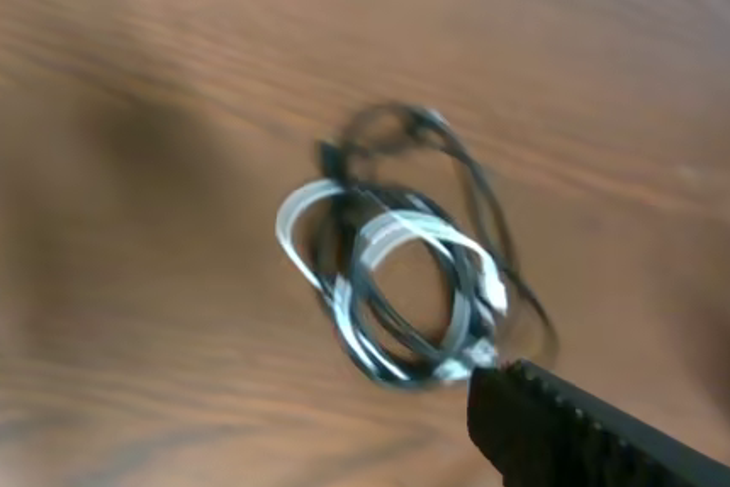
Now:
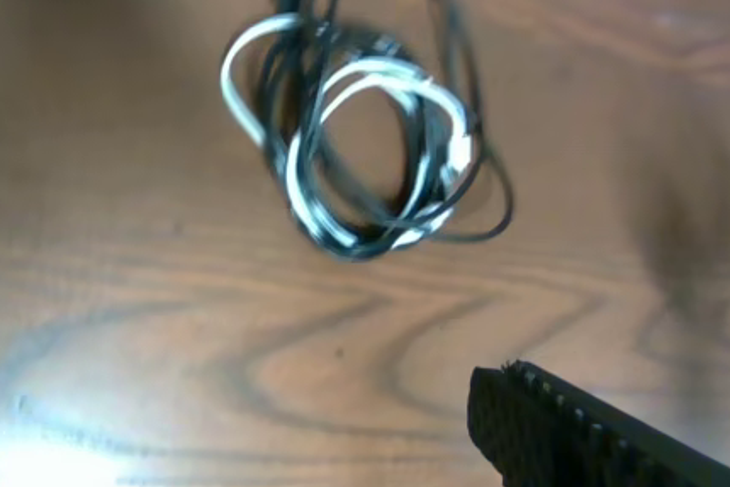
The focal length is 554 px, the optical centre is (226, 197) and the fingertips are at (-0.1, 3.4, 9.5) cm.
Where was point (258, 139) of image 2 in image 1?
[315, 284]
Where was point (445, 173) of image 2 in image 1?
[483, 309]
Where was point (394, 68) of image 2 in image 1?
[429, 222]
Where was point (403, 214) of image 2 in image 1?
[448, 347]
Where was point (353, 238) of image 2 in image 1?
[404, 369]
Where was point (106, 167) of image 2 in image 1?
[182, 308]
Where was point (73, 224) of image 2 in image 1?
[152, 355]
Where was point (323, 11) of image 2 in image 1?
[365, 178]
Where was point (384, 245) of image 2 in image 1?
[432, 376]
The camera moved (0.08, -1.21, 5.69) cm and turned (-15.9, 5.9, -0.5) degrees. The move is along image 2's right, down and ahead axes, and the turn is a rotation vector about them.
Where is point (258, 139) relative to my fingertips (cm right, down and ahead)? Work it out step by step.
In image 1: (315, 284)
Lens distortion: small
With the camera's turn undone = (315, 284) rotated by (15.9, -5.9, 0.5) degrees = (257, 129)
Shift in y = 129 - 139 = -10 px
Pixels from centre = 129 - 197 = -68 px
Depth = (focal length · move down - pixels from centre · move ahead) / shift = (554 · (-1.21) - (-68) · 5.69) / (-10) = (-670.34 - (-386.92)) / (-10) = -283.42 / (-10) = 28.3 cm
Right of the camera = (x - centre x) · depth / focal length = (258 - 226) · 28.3 / 554 = 1.6 cm
Down from the camera = (y - centre y) · depth / focal length = (139 - 197) · 28.3 / 554 = -3.0 cm
From the fingertips = (right, down, depth) - fingertips = (1.6, -3.0, 28.3) - (-0.1, 3.4, 9.5) = (1.7, -6.4, 18.8) cm
Between the fingers? no
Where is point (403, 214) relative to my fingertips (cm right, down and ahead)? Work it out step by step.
In image 1: (448, 347)
Lens distortion: small
With the camera's turn undone = (448, 347) rotated by (15.9, -5.9, 0.5) degrees = (377, 189)
Shift in x = 377 - 403 = -26 px
Pixels from centre = 377 - 226 = 151 px
Depth = (focal length · move right - pixels from centre · move ahead) / shift = (554 · 0.08 - 151 · 5.69) / (-26) = (44.32 - 859.19) / (-26) = -814.87 / (-26) = 31.3 cm
Right of the camera = (x - centre x) · depth / focal length = (403 - 226) · 31.3 / 554 = 10.0 cm
Down from the camera = (y - centre y) · depth / focal length = (214 - 197) · 31.3 / 554 = 1.0 cm
From the fingertips = (right, down, depth) - fingertips = (10.0, 1.0, 31.3) - (-0.1, 3.4, 9.5) = (10.1, -2.4, 21.8) cm
Between the fingers? no
